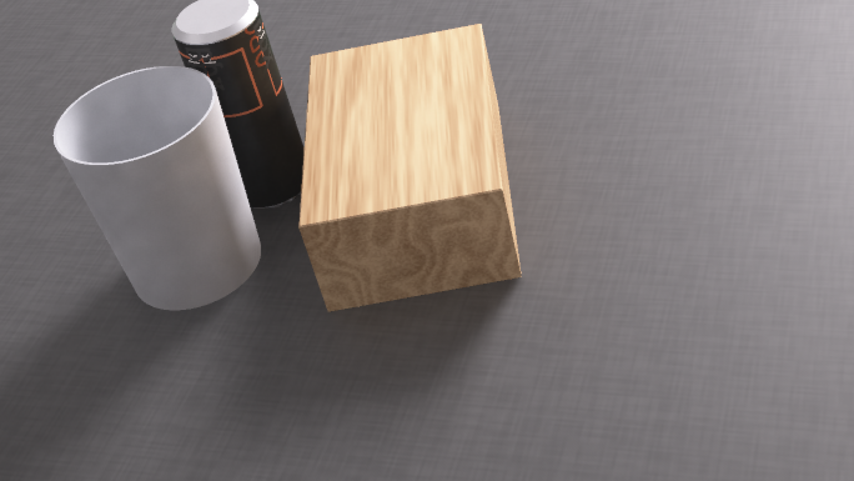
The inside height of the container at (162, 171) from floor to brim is 11.1 cm.
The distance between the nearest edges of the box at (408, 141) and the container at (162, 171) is 4.0 cm.
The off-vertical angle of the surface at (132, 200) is 3°.
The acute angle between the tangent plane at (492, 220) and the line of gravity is 0°.
